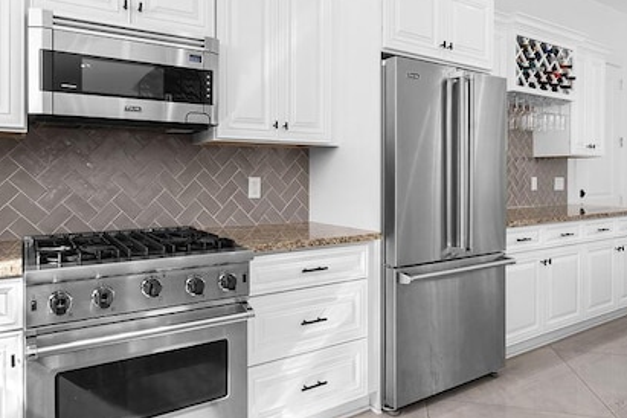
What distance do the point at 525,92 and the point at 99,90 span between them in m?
3.47

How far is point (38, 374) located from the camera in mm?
1684

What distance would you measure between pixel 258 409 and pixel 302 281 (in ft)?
1.99

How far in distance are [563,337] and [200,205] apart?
10.2 ft

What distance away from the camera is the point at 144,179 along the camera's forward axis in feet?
8.27

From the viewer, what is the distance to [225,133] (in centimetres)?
242

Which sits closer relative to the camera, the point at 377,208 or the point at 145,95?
the point at 145,95

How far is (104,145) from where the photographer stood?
239 centimetres

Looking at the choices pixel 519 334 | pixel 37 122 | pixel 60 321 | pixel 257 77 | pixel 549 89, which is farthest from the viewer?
pixel 549 89

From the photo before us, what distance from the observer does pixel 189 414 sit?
2025mm

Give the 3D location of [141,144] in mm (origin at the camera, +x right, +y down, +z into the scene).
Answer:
(-916, -346, 2505)

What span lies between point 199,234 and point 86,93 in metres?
0.84

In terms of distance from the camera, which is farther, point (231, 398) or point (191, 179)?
point (191, 179)

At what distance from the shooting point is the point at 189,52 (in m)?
2.21

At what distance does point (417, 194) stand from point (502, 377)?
1.44m

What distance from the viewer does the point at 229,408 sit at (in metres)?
2.14

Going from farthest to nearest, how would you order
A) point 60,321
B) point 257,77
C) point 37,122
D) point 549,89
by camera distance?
point 549,89 → point 257,77 → point 37,122 → point 60,321

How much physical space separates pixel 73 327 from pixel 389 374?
1.66 m

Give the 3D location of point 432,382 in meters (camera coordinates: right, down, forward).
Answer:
(0.66, 0.96, 2.86)

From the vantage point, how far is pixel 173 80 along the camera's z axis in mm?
2189

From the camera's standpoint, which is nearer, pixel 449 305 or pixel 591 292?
pixel 449 305

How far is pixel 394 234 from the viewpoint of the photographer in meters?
2.64

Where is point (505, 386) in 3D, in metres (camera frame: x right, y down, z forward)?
(1.16, 1.07, 3.14)
